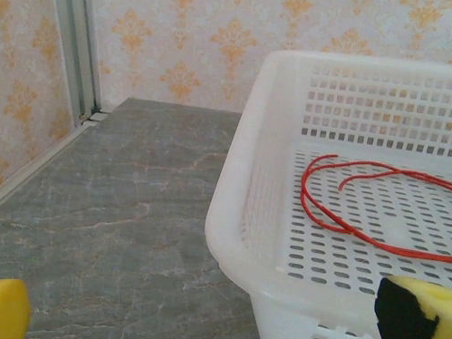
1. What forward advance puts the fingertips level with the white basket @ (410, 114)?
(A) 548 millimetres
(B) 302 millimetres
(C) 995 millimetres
(B)
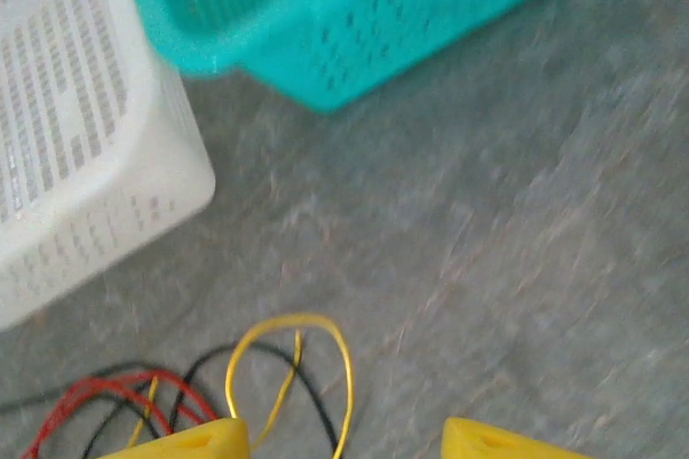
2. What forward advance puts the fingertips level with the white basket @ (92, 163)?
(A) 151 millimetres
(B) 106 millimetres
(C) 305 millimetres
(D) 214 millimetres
(B)
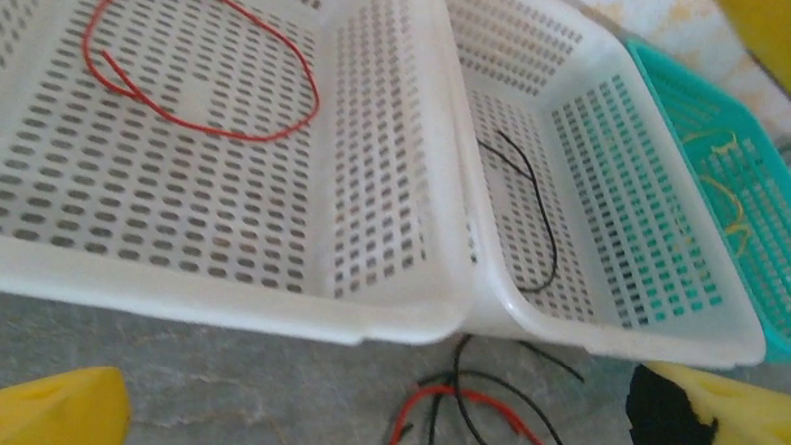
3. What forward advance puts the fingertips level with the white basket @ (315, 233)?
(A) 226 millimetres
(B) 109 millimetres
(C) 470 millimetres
(A)
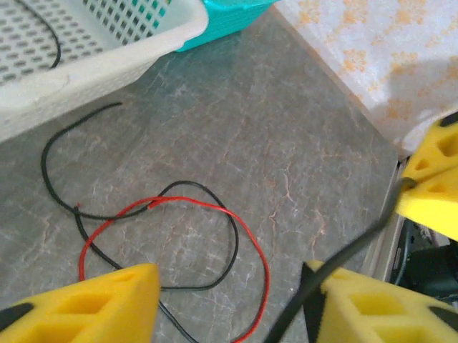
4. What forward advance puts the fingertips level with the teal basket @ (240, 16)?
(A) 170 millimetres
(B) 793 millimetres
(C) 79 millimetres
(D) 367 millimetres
(D)
